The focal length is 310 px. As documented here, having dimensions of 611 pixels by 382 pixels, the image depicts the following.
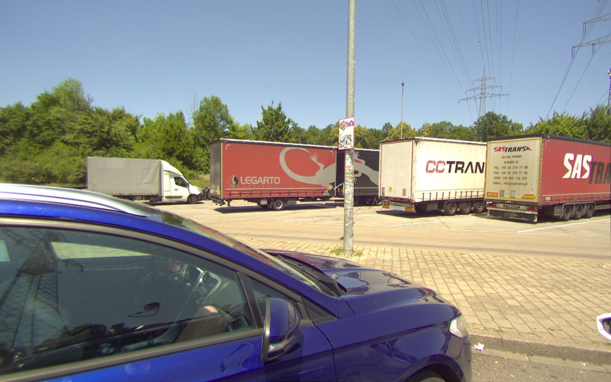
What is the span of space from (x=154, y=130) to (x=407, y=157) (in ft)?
117

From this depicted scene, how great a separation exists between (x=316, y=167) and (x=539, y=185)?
11833 millimetres

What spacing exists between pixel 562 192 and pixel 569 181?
87 centimetres

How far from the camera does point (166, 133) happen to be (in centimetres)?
3679

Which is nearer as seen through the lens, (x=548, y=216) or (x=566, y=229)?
(x=566, y=229)

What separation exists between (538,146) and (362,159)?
10468mm

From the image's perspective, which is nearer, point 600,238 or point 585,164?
point 600,238

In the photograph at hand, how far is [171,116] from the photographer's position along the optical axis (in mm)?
37848

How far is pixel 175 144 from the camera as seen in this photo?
36.5m

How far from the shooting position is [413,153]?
51.9 ft

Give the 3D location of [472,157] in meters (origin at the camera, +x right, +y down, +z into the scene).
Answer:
(9.64, -2.03, 18.30)

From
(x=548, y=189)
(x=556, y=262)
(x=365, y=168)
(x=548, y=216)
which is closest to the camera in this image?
(x=556, y=262)

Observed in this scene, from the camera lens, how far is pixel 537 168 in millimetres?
14186

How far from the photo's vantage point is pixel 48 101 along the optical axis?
43.4 meters

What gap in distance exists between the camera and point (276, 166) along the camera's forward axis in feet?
62.3

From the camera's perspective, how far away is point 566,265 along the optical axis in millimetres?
5775

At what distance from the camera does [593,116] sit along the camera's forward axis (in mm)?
35477

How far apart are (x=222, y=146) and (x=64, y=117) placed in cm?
3801

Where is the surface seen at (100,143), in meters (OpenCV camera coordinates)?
(-23.99, -5.56, 36.19)

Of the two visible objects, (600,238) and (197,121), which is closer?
(600,238)

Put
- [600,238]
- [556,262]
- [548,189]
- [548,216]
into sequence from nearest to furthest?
[556,262]
[600,238]
[548,189]
[548,216]

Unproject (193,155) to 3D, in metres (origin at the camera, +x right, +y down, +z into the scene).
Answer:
(-14.59, -4.62, 39.85)

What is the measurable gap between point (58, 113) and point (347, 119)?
51275mm
